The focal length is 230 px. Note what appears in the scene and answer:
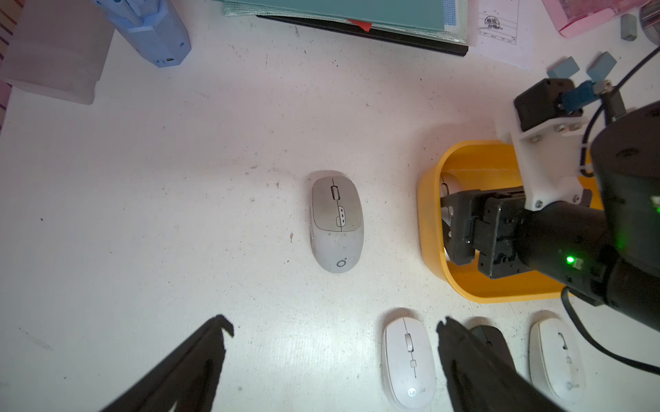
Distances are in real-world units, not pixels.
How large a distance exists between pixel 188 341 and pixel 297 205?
0.700 ft

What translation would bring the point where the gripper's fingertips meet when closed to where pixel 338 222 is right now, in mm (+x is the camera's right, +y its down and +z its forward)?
(9, -29, 161)

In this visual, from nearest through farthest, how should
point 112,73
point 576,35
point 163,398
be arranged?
point 163,398 → point 112,73 → point 576,35

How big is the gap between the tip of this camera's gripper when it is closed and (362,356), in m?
0.23

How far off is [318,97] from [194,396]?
0.984 feet

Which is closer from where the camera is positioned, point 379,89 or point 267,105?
point 267,105

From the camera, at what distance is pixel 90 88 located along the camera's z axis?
0.27m

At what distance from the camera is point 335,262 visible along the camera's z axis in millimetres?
266

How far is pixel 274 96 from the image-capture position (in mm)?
299

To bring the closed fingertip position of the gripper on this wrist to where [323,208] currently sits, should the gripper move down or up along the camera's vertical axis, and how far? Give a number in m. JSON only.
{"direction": "up", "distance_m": 0.045}

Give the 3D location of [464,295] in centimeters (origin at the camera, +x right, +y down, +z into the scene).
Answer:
(14.0, 9.1, 24.1)

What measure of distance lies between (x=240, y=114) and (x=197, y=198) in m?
0.11

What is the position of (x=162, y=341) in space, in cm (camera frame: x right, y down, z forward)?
(-18.6, 14.4, 25.4)

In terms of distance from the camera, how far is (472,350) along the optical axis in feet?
0.24

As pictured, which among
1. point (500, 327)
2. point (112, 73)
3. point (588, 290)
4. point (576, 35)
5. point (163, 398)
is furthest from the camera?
point (576, 35)

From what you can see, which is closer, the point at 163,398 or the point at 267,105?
the point at 163,398

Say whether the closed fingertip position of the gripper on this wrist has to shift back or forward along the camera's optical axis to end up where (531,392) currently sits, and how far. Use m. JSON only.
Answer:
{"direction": "back", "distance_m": 0.036}

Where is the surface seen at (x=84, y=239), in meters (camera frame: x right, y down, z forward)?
(-0.273, 0.038, 0.256)

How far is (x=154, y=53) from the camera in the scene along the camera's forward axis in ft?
0.87

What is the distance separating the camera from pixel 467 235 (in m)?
0.21

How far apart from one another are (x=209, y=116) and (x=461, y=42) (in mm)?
349

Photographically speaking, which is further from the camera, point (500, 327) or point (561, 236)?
point (500, 327)

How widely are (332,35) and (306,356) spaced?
390mm

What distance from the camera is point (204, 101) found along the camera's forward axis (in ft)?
0.94

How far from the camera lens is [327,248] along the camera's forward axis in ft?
0.84

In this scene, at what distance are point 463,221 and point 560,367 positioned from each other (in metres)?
0.25

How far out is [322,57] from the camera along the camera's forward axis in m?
0.31
